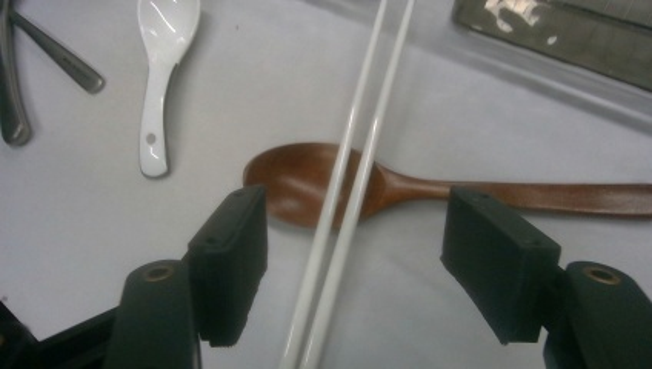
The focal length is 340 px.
1. How far is the white chopsticks at pixel column 352, row 208 from where the picture was taken? Use m.
Approximately 0.151 m.
2. Who's farther from the camera here, the wooden spoon at pixel column 308, row 180 or point column 345, row 53?
That would be point column 345, row 53.
3. How far is point column 226, row 77 from where the picture was taken? Use m.
About 0.202 m from the camera.
4. What's the distance to point column 42, row 29 from the camera position? Use m.
The camera is 0.239 m from point column 42, row 29.
